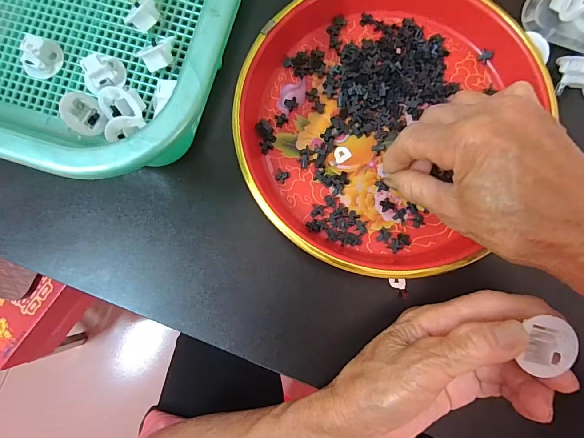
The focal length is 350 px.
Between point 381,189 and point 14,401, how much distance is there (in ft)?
4.37

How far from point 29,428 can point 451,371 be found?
1419mm

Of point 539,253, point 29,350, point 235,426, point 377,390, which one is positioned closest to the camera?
point 539,253

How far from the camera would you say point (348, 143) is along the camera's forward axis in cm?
27.3

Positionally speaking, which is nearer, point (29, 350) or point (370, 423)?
point (370, 423)

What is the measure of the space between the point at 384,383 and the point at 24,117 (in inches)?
12.76

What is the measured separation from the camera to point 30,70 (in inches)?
10.94

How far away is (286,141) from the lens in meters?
0.27

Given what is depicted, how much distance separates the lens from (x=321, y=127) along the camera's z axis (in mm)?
274

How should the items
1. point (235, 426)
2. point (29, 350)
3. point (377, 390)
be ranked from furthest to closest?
point (29, 350) → point (235, 426) → point (377, 390)

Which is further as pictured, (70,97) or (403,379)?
(70,97)

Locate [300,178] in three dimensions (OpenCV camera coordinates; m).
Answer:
(0.006, -0.030, 0.269)

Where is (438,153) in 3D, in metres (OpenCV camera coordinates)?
(0.080, -0.036, 0.198)

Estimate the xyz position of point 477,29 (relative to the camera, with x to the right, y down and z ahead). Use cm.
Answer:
(14.2, -14.5, 28.0)

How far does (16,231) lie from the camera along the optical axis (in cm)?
26.1

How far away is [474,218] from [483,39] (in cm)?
17.1

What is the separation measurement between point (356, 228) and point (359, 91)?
102 mm

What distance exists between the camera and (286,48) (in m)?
0.28

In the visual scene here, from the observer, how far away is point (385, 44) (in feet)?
0.92

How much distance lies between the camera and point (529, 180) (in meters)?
0.17

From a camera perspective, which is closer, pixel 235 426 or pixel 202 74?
pixel 202 74

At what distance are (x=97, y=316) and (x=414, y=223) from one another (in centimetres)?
103.3

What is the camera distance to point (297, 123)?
275mm
